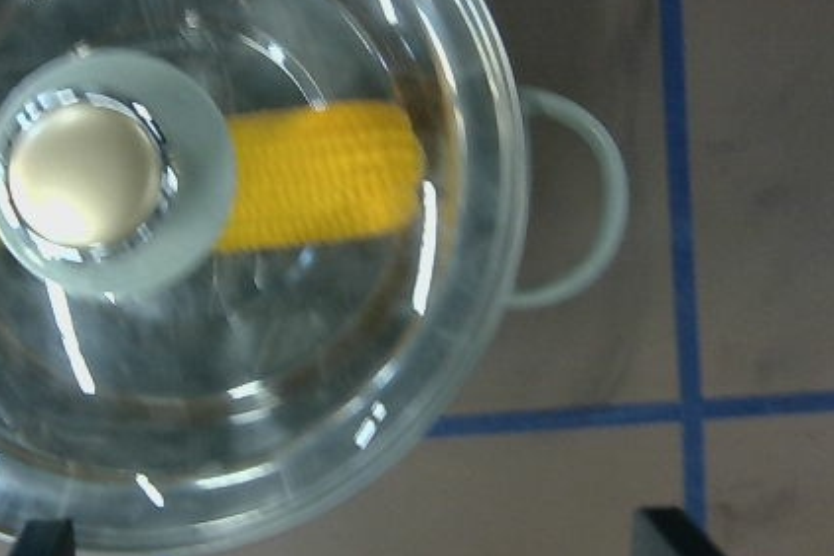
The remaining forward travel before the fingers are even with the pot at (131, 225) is 76 mm.
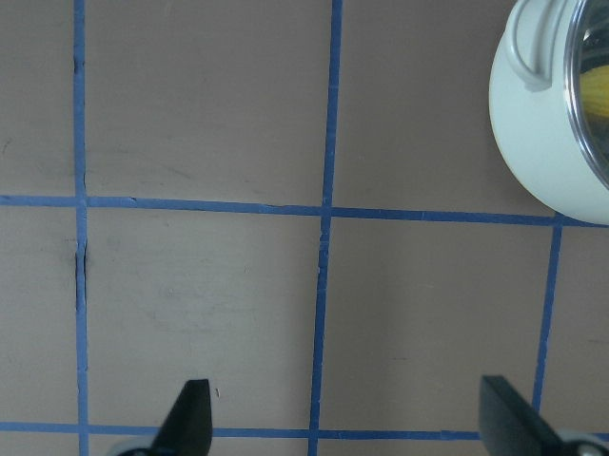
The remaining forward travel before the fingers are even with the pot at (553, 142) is 177 mm.
